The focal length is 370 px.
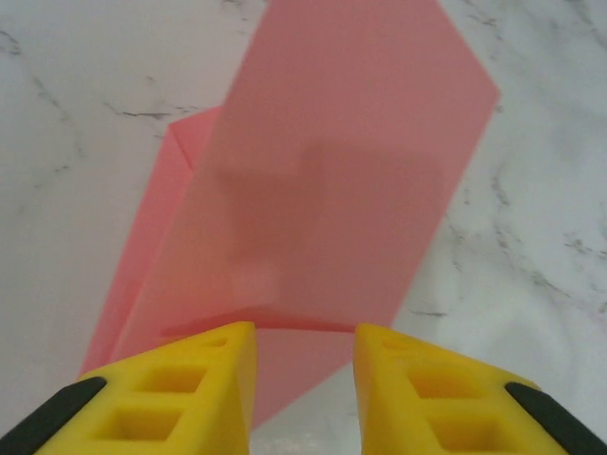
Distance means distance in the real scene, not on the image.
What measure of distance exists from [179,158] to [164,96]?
19 mm

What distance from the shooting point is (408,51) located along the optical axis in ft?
0.39

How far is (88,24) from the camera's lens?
10.3cm

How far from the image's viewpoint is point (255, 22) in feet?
0.40

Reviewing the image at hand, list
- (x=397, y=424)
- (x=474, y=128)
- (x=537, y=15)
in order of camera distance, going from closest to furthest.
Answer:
(x=397, y=424) → (x=474, y=128) → (x=537, y=15)

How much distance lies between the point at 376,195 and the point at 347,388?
0.240 feet

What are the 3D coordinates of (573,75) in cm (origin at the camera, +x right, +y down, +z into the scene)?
(13.3, -7.5, 18.2)

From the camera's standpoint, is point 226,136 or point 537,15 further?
point 537,15

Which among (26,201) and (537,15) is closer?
(26,201)

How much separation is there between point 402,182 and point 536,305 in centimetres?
10.7

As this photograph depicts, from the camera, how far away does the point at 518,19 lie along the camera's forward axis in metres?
0.17

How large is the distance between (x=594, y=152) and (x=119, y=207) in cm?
22.2

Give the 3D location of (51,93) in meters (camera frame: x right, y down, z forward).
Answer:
(-0.069, -0.037, 0.100)

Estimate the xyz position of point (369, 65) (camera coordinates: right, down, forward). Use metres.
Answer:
(0.020, -0.049, 0.112)

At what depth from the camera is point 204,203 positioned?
9.9 centimetres

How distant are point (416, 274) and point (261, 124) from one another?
8.8cm

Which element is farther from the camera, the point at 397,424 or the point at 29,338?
the point at 29,338

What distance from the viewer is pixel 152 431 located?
60mm

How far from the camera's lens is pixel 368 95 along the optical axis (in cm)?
11.4

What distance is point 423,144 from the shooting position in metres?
0.13

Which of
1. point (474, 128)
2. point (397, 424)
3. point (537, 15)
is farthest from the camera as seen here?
point (537, 15)

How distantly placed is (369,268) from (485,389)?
70 mm

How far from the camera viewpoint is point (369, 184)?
0.12 meters
